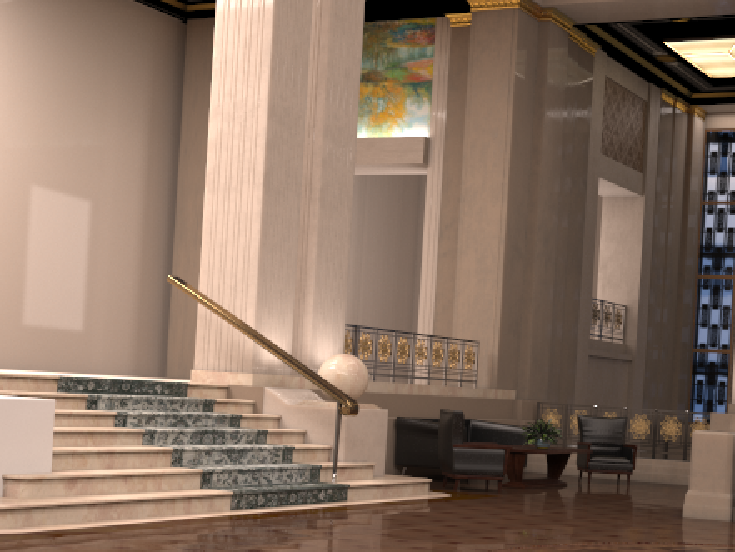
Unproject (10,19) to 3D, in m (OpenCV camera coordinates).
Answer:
(-4.60, -3.30, 19.62)

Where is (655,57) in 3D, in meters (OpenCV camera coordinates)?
(4.58, -3.45, 23.38)

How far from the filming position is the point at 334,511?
11.9 metres

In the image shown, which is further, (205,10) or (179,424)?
(205,10)

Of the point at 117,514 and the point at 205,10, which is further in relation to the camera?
the point at 205,10

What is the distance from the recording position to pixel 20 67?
1978cm

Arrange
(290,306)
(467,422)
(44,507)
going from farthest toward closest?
(467,422)
(290,306)
(44,507)

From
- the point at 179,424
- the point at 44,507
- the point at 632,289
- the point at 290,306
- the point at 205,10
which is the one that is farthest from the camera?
the point at 632,289

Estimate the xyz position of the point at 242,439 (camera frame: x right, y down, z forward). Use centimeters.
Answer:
(-112, 147, 1318)

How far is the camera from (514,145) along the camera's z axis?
19.8 meters

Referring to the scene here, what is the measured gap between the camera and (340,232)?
15.9 meters

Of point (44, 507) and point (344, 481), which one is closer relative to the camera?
point (44, 507)

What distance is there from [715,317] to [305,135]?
12818mm

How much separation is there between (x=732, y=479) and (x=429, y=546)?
464 centimetres

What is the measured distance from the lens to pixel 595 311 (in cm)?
2323

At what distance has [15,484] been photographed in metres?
9.93

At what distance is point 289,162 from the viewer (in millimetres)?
15015

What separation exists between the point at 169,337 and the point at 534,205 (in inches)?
233

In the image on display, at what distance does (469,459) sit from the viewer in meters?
15.1

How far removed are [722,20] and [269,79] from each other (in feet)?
28.9

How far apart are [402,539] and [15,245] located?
11073 millimetres

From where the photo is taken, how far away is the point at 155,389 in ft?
44.6

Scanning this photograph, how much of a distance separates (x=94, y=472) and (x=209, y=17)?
505 inches
